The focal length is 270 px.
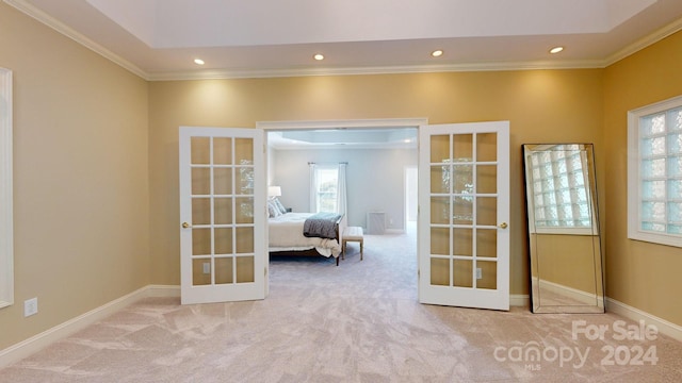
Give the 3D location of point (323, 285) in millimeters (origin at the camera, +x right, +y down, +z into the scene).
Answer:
(-240, 1285, 3633)

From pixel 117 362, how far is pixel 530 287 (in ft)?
12.6

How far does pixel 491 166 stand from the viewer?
2.89 metres

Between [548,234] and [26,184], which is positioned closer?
[26,184]

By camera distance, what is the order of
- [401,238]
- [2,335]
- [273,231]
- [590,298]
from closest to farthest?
[2,335] → [590,298] → [273,231] → [401,238]

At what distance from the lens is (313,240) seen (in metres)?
4.68

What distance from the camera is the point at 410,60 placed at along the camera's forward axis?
2.89 m

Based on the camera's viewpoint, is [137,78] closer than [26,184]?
No

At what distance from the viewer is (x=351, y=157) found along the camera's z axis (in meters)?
8.02

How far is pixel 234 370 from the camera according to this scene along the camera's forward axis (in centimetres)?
191

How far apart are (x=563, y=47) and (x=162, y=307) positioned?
4960 mm

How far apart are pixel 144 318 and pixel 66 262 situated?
2.81 feet

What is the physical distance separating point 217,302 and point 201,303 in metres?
0.17

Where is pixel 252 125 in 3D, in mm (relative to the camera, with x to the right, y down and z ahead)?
(-1061, -794, 3178)

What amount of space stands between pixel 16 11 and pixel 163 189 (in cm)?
184

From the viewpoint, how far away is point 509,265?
116 inches

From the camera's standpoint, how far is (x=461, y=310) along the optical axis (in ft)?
9.39

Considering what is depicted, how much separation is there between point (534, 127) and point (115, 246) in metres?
4.73

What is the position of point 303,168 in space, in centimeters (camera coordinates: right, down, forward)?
(-116, -70, 818)

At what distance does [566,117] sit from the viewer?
2920mm

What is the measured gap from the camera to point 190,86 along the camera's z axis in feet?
10.5

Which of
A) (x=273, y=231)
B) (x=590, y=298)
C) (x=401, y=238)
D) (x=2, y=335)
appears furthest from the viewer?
(x=401, y=238)

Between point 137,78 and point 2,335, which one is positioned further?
point 137,78
